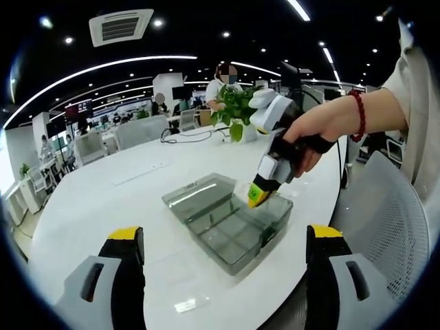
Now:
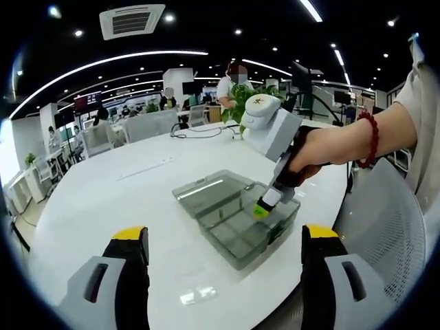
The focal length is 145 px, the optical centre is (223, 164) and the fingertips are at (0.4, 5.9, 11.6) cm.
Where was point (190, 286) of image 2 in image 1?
[183, 294]
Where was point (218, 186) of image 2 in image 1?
[209, 191]
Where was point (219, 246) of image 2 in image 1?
[210, 252]
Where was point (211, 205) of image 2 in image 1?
[201, 210]
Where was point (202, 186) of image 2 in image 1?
[193, 191]
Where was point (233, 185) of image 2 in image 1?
[223, 188]
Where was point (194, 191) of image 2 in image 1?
[185, 197]
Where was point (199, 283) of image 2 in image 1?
[191, 290]
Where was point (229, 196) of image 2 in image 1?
[219, 199]
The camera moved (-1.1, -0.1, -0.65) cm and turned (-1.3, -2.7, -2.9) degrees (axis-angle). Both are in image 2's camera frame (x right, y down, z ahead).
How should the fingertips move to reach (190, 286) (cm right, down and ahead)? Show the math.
In image 1: (183, 294)
Lens distortion: too large to triangulate
Estimated depth ≈ 15.1 cm
Right of the camera ≈ -4.8 cm
Down from the camera ≈ 17.7 cm
From the fingertips = (right, down, depth) - fingertips = (-4.8, 17.7, 15.1) - (0.4, 5.9, 11.6) = (-5.2, 11.8, 3.5) cm
If I closed now, would that point be between the fingertips? no
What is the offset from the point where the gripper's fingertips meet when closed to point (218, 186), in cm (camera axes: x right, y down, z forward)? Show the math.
In image 1: (209, 191)
Lens distortion: small
Without the rotation = (209, 191) rotated by (1.3, 2.7, 2.9) degrees = (215, 187)
Disparity in x = 215 - 218 = -3 px, too small to triangulate
Estimated depth ≈ 34.7 cm
Right of the camera = (x - centre x) × depth / focal length = (218 - 223) × 34.7 / 145 = -1.2 cm
Down from the camera = (y - centre y) × depth / focal length = (186 - 164) × 34.7 / 145 = 5.3 cm
From the fingertips = (right, down, depth) - fingertips = (-1.2, 5.3, 34.7) - (0.4, 5.9, 11.6) = (-1.6, -0.6, 23.1) cm
If I closed now, would that point be between the fingertips? no
